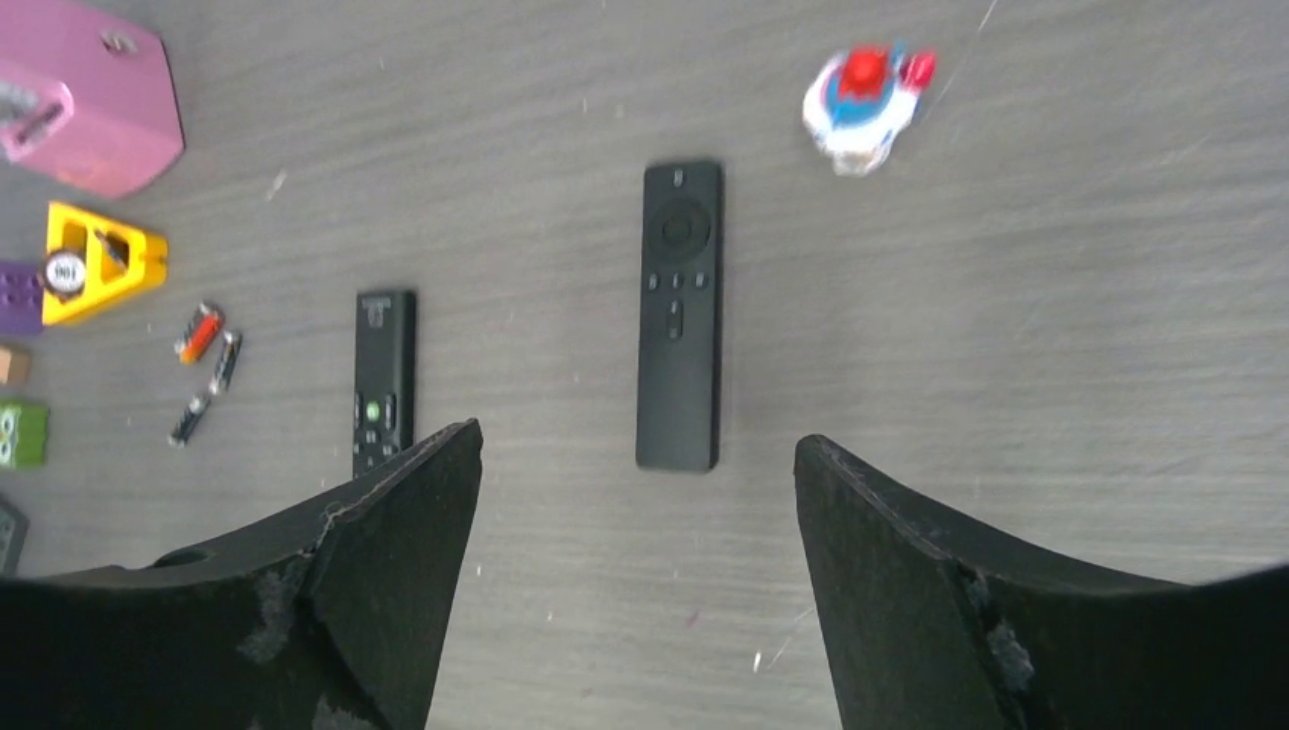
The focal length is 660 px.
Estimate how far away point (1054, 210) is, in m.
0.268
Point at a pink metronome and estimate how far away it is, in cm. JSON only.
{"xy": [91, 130], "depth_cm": 44.0}
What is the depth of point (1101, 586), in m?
0.061
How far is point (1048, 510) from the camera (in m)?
0.264
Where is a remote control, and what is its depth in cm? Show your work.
Location: (678, 391)
Edges: (676, 470), (685, 162)
Apparent size = sqrt((685 - 676)^2 + (470 - 162)^2) = 308 px
Real size ≈ 14.8 cm
Distance = focal length * real size / apparent size = 660 * 14.8 / 308 = 31.7 cm
